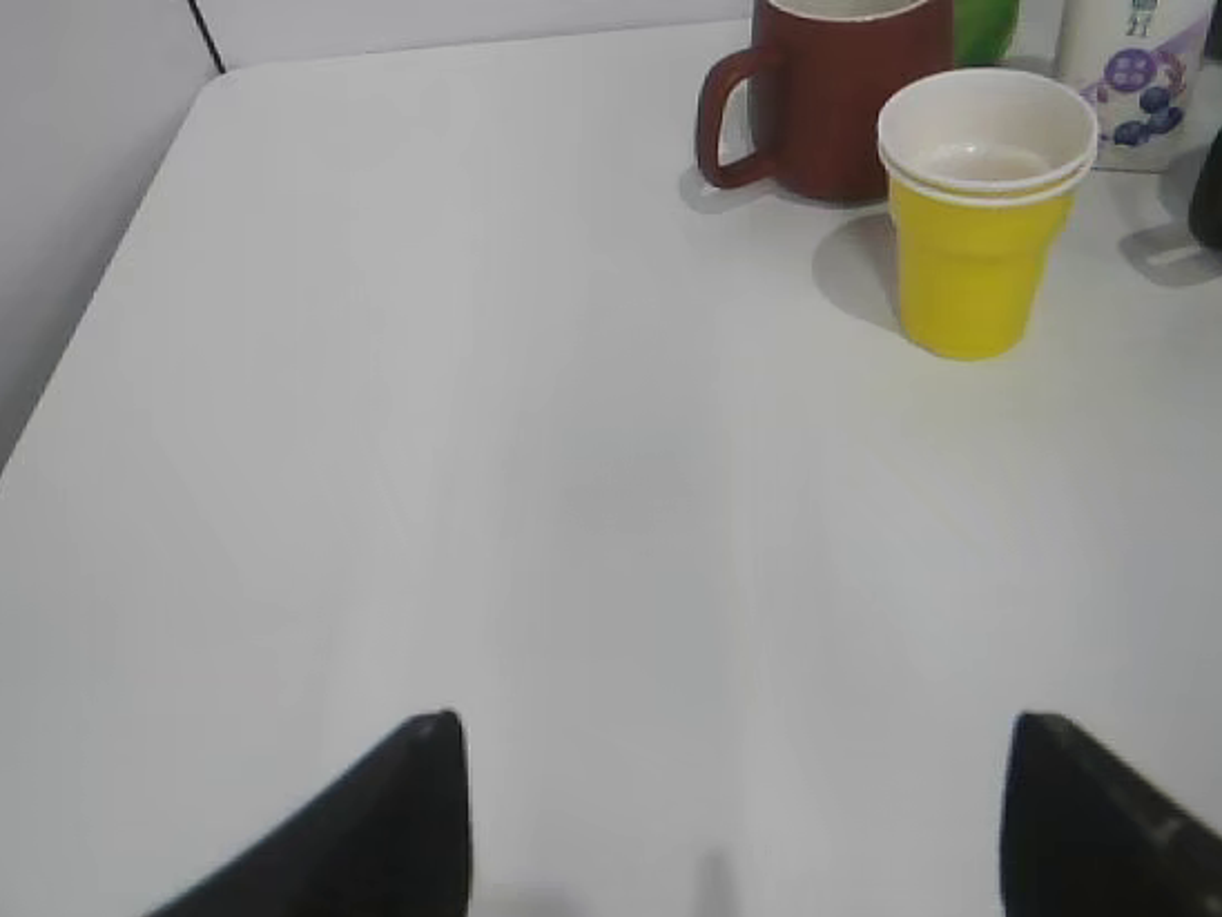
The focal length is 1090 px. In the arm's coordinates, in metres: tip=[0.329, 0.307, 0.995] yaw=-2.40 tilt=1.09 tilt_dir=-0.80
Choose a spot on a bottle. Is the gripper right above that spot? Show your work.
Bottle: at (1129, 54)
Spot straight below the gripper: below the picture
Offset right in the picture ≈ 0.159 m
Offset up in the picture ≈ 0.376 m
Picture right, in the arm's axes = (cos(yaw), sin(yaw)) = (cos(-2.40), sin(-2.40)) = (-0.737, -0.675)
Picture up, in the arm's axes = (-sin(yaw), cos(yaw)) = (0.675, -0.737)
Move = offset right × picture right + offset up × picture up = 0.159 × (-0.737, -0.675) + 0.376 × (0.675, -0.737) = (0.137, -0.384) m
Goal = tip + move = (0.329, 0.307) + (0.137, -0.384) = (0.466, -0.077) m
Distance to move = √(0.137² + (-0.384)²) = 0.408 m
Lined up (within 0.02 m)? 0.408 ≥ 0.02, so no
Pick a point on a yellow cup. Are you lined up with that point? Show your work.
Yellow cup: at (988, 150)
Spot straight below the gripper: below the picture
Offset right in the picture ≈ 0.093 m
Offset up in the picture ≈ 0.308 m
Picture right, in the arm's axes = (cos(yaw), sin(yaw)) = (cos(-2.40), sin(-2.40)) = (-0.737, -0.675)
Picture up, in the arm's axes = (-sin(yaw), cos(yaw)) = (0.675, -0.737)
Move = offset right × picture right + offset up × picture up = 0.093 × (-0.737, -0.675) + 0.308 × (0.675, -0.737) = (0.139, -0.290) m
Goal = tip + move = (0.329, 0.307) + (0.139, -0.290) = (0.468, 0.017) m
Distance to move = √(0.139² + (-0.290)²) = 0.322 m
Lined up (within 0.02 m)? 0.322 ≥ 0.02, so no
